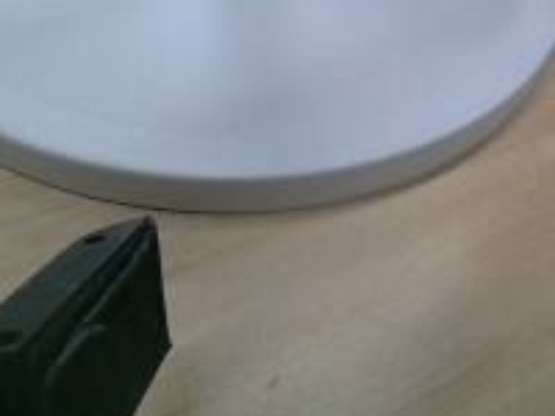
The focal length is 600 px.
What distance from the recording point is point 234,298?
0.421 feet

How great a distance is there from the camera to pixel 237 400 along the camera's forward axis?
0.385 feet

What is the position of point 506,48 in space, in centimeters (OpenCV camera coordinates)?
(6.2, -4.3, 15.7)

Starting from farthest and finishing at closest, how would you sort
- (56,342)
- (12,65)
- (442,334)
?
(12,65)
(442,334)
(56,342)

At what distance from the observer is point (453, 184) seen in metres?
0.146

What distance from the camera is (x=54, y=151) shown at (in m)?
0.133

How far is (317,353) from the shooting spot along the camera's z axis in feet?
0.401

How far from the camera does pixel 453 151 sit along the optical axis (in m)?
0.146

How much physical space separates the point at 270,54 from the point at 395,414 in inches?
3.56

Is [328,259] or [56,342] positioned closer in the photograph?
[56,342]

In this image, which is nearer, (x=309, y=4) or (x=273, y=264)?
(x=273, y=264)

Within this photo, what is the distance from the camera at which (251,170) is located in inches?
5.20

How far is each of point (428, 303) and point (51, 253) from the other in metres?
0.081

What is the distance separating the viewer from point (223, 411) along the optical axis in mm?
116

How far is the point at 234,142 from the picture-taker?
136 mm

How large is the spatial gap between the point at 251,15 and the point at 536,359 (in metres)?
0.110

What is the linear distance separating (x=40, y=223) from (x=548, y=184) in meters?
0.121

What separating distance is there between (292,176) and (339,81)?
0.031 meters

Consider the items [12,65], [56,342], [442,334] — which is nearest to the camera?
[56,342]

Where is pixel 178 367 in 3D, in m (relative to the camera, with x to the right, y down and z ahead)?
(-0.019, 0.031, 0.120)

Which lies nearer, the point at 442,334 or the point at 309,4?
the point at 442,334

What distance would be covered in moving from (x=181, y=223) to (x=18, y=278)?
1.36 inches

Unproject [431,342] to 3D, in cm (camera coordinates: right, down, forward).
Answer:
(3.3, 2.8, 12.4)
